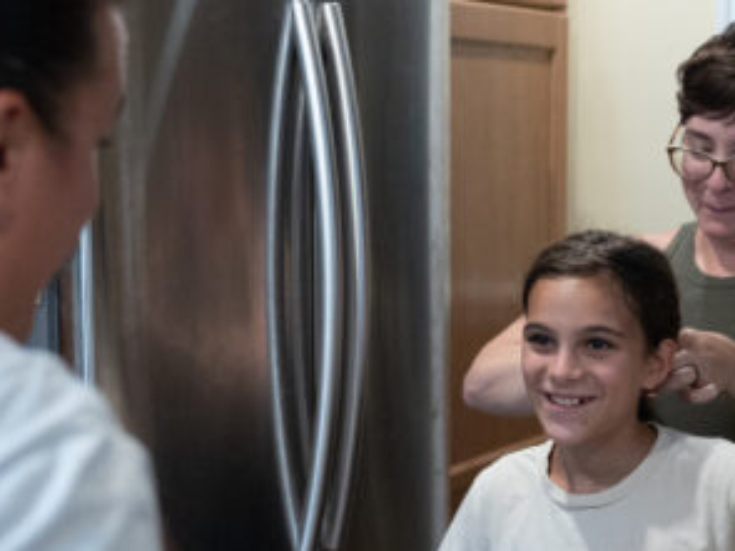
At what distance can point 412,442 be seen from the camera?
2.32m

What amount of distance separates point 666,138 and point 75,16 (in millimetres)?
2456

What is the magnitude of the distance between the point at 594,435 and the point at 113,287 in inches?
22.3

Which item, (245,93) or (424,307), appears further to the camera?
(424,307)

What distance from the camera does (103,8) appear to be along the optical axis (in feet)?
2.38

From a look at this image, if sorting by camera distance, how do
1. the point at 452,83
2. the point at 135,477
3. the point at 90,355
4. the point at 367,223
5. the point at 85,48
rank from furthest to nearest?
the point at 452,83 > the point at 367,223 > the point at 90,355 > the point at 85,48 > the point at 135,477

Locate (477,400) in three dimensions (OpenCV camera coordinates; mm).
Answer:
(132, 151, 1919)

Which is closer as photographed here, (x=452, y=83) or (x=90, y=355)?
(x=90, y=355)

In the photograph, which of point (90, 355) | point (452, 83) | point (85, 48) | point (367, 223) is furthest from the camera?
point (452, 83)

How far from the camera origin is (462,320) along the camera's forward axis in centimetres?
276

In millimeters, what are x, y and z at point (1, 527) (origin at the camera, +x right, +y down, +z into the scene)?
(-130, 89, 552)

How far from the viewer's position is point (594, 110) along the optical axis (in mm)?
3167

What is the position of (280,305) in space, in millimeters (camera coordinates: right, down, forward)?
(-111, 38, 2011)

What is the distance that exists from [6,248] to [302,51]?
1.33m

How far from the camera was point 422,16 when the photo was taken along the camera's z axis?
2.33 m

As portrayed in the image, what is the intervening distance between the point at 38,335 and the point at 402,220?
0.69 m

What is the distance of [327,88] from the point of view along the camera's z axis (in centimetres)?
208

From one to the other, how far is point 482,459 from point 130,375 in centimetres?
114

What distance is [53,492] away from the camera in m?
0.56

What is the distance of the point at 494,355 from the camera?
192 cm

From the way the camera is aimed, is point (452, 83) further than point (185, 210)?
Yes

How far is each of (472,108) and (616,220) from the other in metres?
0.50

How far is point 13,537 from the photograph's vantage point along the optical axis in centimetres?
55
